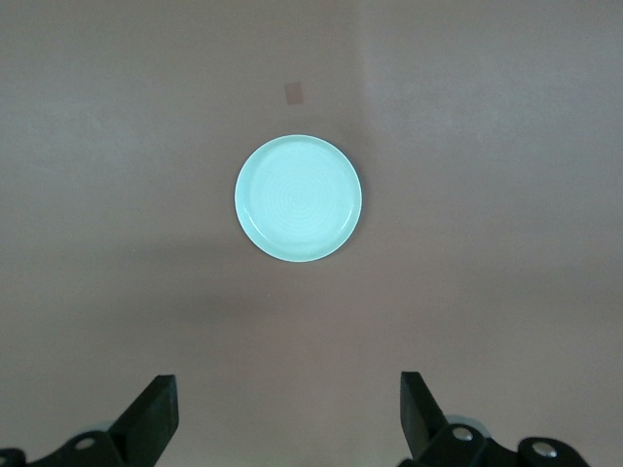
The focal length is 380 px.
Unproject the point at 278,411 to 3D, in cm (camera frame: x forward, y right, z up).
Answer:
(62.8, -6.0, -29.0)

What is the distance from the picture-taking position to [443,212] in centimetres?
55.6

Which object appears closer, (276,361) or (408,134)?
(408,134)

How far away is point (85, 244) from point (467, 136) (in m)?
0.601

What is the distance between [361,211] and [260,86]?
23.1cm

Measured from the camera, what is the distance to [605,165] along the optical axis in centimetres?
53.2

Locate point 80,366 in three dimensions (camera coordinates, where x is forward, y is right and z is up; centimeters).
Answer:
(62.7, -39.3, -21.6)

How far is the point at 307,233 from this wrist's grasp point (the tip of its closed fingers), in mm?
411

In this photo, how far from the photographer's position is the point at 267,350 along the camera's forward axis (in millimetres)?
609

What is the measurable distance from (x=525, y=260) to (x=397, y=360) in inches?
9.78

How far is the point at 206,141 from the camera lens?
1.810 feet

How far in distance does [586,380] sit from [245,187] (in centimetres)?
61.6

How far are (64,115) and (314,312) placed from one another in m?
0.477

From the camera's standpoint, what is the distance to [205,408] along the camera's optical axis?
632 millimetres

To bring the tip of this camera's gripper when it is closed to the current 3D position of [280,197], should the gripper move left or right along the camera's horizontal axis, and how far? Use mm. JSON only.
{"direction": "left", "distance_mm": 40}

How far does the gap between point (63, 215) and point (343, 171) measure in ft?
1.431

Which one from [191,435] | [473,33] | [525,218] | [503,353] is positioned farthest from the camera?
[191,435]

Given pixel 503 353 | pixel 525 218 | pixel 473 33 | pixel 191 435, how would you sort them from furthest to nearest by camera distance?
pixel 191 435 → pixel 503 353 → pixel 525 218 → pixel 473 33

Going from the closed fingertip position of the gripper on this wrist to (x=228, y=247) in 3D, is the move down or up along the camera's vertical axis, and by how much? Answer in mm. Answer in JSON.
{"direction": "up", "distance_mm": 47}

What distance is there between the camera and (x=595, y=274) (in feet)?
1.846

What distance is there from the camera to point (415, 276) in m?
0.576

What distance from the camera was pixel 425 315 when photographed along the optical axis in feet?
1.926

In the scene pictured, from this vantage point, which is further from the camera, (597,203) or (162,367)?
(162,367)

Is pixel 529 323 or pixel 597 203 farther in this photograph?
pixel 529 323

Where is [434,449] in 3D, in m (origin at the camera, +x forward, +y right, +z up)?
(0.099, 0.032, -0.056)

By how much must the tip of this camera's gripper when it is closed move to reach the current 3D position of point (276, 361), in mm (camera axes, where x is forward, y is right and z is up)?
(447, -51, -139)

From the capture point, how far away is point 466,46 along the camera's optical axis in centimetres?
51.4
